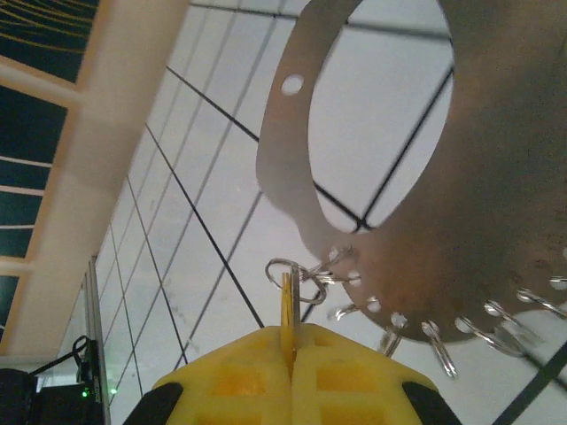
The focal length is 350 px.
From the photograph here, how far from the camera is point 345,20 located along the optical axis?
0.236 meters

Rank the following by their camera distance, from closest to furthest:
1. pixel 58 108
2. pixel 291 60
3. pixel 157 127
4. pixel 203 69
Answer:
pixel 291 60 < pixel 203 69 < pixel 157 127 < pixel 58 108

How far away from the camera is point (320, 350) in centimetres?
7.6

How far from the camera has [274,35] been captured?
307mm

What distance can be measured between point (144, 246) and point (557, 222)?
448 millimetres

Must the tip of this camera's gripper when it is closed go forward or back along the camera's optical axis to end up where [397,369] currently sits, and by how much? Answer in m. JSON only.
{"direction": "back", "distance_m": 0.026}

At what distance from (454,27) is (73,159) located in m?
0.646

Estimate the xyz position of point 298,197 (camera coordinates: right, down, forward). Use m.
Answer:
(0.010, -0.012, 0.237)

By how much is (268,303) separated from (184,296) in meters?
0.136

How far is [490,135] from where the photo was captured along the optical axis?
14.3 centimetres

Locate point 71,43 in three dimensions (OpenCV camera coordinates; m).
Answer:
(-0.332, -0.270, 0.543)

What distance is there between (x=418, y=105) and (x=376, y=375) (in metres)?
0.150

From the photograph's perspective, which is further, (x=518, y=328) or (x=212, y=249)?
(x=212, y=249)

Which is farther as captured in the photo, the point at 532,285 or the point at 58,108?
the point at 58,108

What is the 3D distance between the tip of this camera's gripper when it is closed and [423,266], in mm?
86

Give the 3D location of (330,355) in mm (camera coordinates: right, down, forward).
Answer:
(10, 29, 73)

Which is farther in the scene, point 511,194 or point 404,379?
point 511,194

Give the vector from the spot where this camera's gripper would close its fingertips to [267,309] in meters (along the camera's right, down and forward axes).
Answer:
(-0.012, 0.029, 0.144)

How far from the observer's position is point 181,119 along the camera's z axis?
0.457 m

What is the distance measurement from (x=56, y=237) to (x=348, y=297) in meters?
0.683

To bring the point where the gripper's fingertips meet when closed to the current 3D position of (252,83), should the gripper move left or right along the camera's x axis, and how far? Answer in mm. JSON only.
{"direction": "left", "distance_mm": 30}

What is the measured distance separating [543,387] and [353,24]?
0.220 m

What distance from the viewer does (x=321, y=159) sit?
22.7cm

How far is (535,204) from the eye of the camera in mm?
125

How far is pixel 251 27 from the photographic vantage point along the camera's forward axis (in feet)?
1.141

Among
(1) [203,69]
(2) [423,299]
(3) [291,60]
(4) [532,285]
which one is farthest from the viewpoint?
(1) [203,69]

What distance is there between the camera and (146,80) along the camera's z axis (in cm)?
61.3
